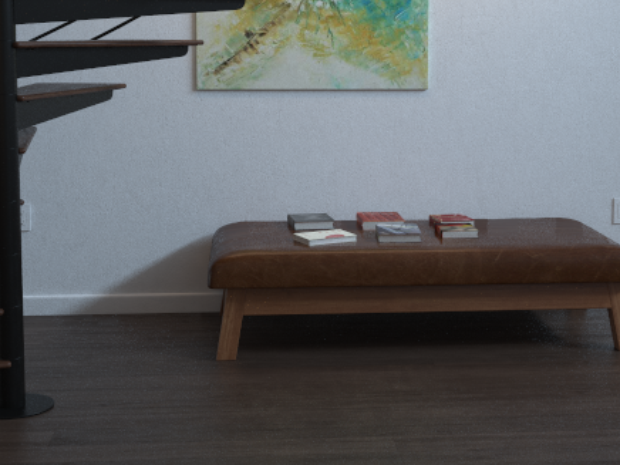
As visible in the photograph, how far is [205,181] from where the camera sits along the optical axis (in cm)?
600

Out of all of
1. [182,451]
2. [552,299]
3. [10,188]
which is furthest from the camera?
[552,299]

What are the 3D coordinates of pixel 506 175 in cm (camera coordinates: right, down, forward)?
(95, -28, 607)

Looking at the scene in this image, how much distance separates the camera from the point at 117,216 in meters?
6.00

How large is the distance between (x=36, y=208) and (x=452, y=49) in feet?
6.89

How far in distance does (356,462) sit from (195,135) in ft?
7.84

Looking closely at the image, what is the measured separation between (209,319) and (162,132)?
35.4 inches

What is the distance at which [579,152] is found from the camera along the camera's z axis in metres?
6.07

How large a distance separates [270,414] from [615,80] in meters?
2.61

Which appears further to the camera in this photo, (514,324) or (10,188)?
(514,324)

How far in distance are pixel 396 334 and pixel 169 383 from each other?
117cm

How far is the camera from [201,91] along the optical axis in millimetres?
5929

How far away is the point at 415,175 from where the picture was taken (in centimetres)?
605

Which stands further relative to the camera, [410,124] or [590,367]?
[410,124]

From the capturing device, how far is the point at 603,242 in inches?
210

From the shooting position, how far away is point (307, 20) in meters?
5.89

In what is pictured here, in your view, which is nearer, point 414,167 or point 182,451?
point 182,451

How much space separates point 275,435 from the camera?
4261 mm

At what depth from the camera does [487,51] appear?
5.97 meters

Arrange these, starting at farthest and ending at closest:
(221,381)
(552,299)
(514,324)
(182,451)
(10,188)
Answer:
(514,324)
(552,299)
(221,381)
(10,188)
(182,451)

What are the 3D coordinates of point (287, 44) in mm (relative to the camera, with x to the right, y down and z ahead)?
(-103, -883, 5902)

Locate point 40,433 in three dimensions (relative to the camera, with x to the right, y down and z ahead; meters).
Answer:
(-0.90, 0.67, 4.32)

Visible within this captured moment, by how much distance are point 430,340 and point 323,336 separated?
47 cm
